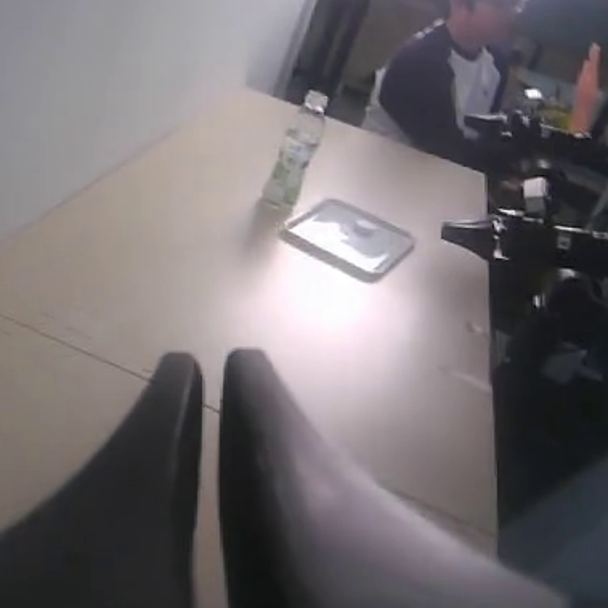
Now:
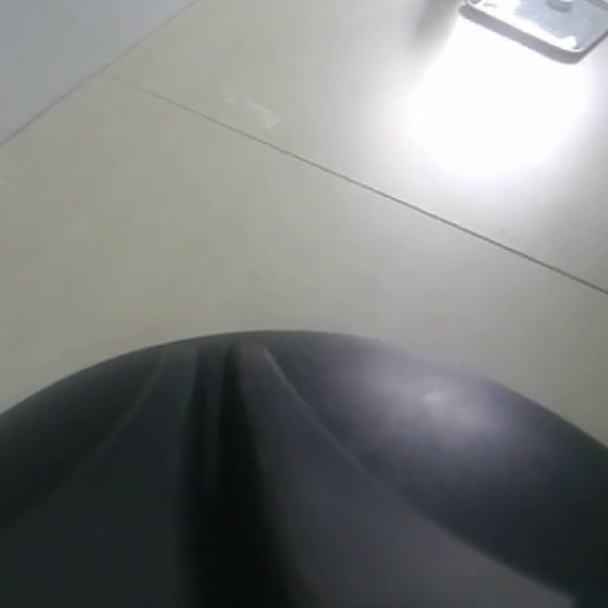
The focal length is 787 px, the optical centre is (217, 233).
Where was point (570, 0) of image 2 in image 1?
[372, 227]
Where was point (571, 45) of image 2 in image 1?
[373, 267]
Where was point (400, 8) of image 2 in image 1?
[226, 231]
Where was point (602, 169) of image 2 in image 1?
[397, 378]
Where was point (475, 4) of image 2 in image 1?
[291, 228]
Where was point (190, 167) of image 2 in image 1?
[17, 380]
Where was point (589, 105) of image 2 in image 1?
[387, 319]
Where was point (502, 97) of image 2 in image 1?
[313, 312]
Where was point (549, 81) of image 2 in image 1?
[353, 297]
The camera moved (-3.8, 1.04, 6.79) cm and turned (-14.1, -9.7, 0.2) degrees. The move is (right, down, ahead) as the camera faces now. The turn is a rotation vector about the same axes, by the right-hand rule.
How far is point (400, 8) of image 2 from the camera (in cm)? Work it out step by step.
In image 1: (226, 231)
Lens distortion: small
Corrected for the turn = (226, 231) rotated by (14.1, 9.7, -0.2) degrees = (364, 31)
Shift in x = 364 − 400 = -36 px
Pixels from centre = 364 − 217 = 147 px
Depth = (focal length × move right − pixels from centre × move ahead) ÷ shift = (787 × (-3.8) − 147 × 6.79) ÷ (-36) = (-2990.6 − 998.13) ÷ (-36) = -3988.73 ÷ (-36) = 110.8 cm
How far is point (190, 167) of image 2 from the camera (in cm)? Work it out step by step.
In image 1: (17, 380)
Lens distortion: small
Corrected for the turn = (17, 380) rotated by (14.1, 9.7, -0.2) degrees = (157, 183)
Shift in x = 157 − 190 = -33 px
Pixels from centre = 157 − 217 = -60 px
Depth = (focal length × move right − pixels from centre × move ahead) ÷ shift = (787 × (-3.8) − (-60) × 6.79) ÷ (-33) = (-2990.6 − (-407.4)) ÷ (-33) = -2583.2 ÷ (-33) = 78.3 cm
